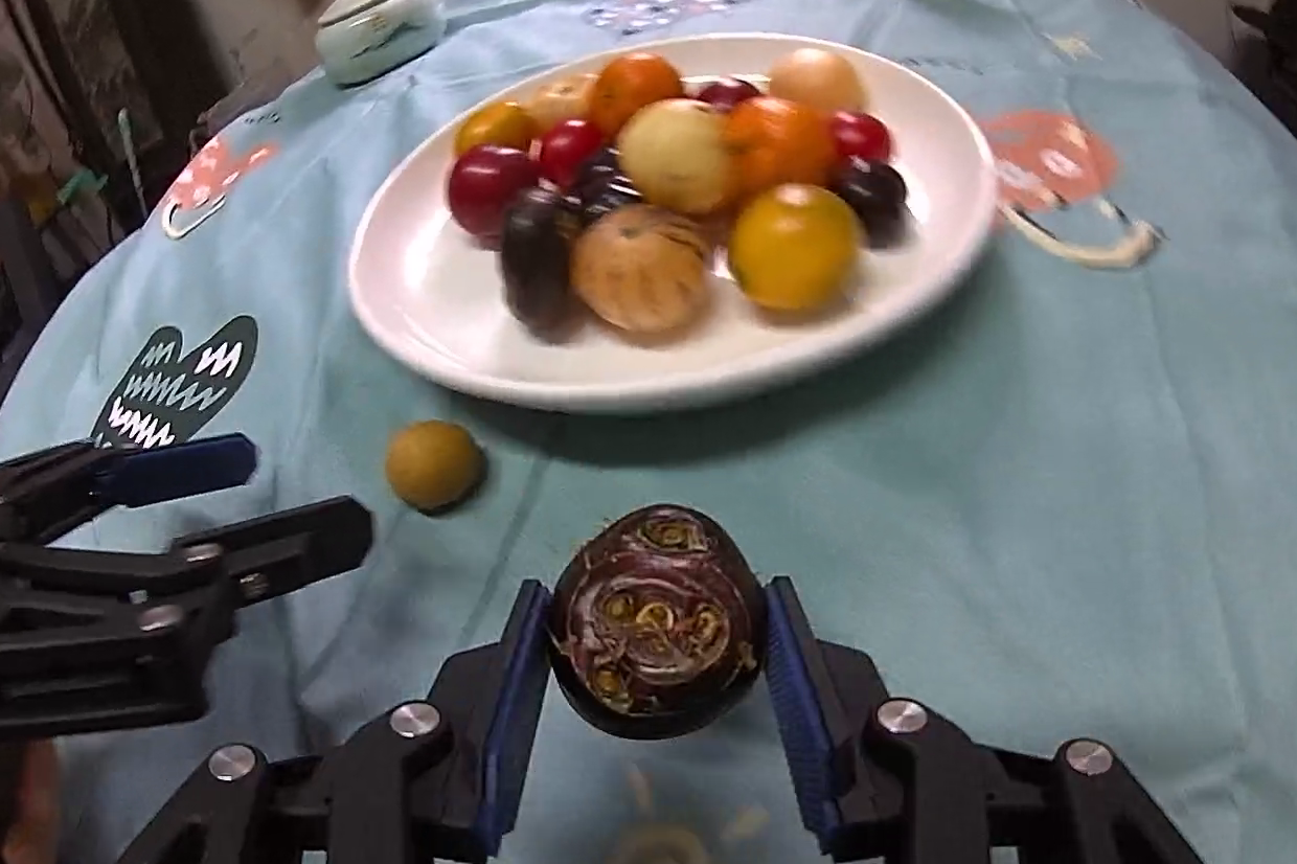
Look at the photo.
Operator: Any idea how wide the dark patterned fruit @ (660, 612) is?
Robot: 4.0 centimetres
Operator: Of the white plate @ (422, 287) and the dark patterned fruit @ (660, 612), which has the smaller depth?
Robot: the dark patterned fruit
